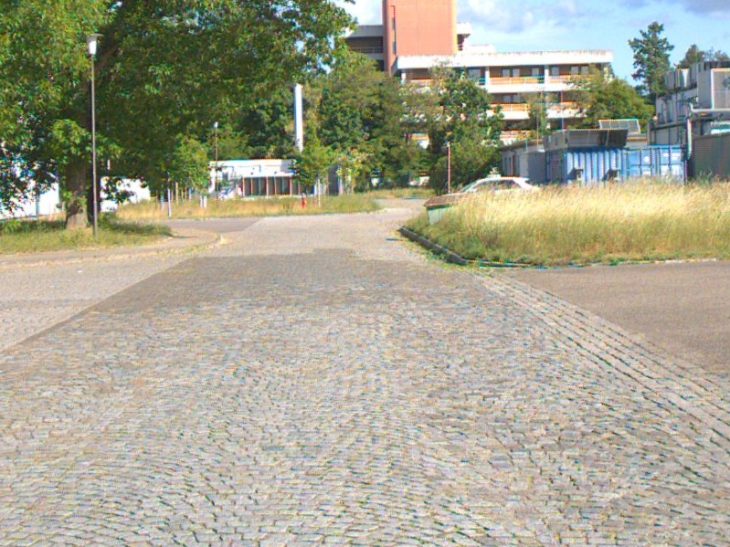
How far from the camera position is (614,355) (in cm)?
1358

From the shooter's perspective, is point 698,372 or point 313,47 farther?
point 313,47

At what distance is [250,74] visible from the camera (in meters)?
45.2

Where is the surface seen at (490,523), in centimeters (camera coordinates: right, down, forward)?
(57, 109, 685)

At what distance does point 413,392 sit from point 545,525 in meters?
4.38

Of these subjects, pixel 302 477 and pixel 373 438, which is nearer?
pixel 302 477

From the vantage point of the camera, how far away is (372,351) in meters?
13.9

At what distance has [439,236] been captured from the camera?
38514 millimetres

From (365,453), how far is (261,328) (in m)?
7.60

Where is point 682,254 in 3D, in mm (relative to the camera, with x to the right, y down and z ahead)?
(5736, -334, 26859)

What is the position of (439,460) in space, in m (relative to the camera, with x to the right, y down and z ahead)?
(0.42, 1.00, 8.40)

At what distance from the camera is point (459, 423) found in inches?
382

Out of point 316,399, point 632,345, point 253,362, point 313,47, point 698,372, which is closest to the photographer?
point 316,399

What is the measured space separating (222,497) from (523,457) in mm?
2066

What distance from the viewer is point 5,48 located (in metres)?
30.3

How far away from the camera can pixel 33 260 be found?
33.3 m

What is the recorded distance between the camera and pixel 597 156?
2383 inches

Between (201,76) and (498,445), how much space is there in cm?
3566

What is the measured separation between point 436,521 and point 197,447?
2366mm

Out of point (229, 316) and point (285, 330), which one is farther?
point (229, 316)

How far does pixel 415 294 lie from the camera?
21.3 metres

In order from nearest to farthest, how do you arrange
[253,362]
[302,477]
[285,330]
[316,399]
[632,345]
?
1. [302,477]
2. [316,399]
3. [253,362]
4. [632,345]
5. [285,330]

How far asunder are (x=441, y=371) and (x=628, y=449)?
3.75 metres
